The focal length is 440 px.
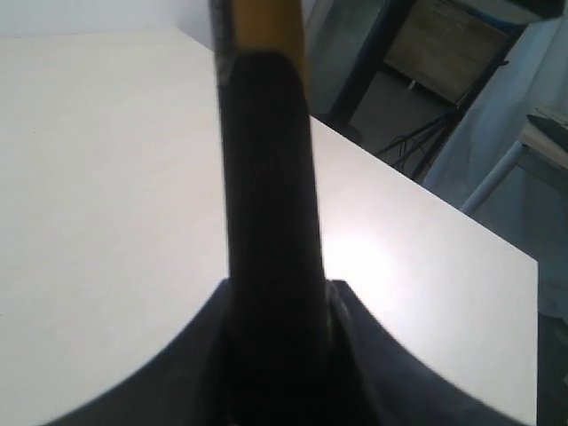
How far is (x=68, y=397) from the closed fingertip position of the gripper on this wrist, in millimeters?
198

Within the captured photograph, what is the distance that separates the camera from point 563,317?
139.8cm

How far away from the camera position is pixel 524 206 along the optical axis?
1.27m

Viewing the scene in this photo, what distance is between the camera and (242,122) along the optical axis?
0.07 metres

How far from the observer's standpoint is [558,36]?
1.05 m

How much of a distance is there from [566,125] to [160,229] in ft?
3.67

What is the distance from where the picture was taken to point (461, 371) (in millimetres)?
390

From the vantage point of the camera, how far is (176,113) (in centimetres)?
54.0

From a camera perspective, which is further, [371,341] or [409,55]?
[409,55]

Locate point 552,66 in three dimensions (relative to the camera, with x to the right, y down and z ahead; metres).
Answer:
(0.660, -0.311, 1.079)

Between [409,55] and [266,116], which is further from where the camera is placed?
[409,55]

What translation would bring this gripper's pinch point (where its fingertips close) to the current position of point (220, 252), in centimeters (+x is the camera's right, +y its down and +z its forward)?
(-5.6, 2.0, 26.5)

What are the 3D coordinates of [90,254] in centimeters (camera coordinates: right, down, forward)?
(-14.4, 4.6, 33.1)

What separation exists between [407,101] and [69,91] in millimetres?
2828

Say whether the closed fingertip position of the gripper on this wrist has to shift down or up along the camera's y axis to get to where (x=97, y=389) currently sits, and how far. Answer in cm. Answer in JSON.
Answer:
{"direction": "down", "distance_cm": 8.3}

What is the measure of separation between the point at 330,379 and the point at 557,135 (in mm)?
1204

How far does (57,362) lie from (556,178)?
1156 millimetres

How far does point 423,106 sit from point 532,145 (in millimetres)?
2173

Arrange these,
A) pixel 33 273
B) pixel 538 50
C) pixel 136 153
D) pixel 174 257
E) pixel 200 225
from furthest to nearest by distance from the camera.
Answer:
pixel 538 50, pixel 136 153, pixel 200 225, pixel 174 257, pixel 33 273

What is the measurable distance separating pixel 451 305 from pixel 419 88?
9.847ft

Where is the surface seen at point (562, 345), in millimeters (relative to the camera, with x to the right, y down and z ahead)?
(891, 485, 1404)

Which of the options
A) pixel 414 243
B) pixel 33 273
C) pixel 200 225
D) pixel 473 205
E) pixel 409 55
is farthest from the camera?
pixel 409 55

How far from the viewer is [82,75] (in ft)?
1.71

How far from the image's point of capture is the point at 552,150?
101.6cm

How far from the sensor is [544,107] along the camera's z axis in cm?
112.8

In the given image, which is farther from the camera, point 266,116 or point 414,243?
point 414,243

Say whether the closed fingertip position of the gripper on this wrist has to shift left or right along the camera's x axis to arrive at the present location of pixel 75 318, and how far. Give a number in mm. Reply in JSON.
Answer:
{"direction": "left", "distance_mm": 136}
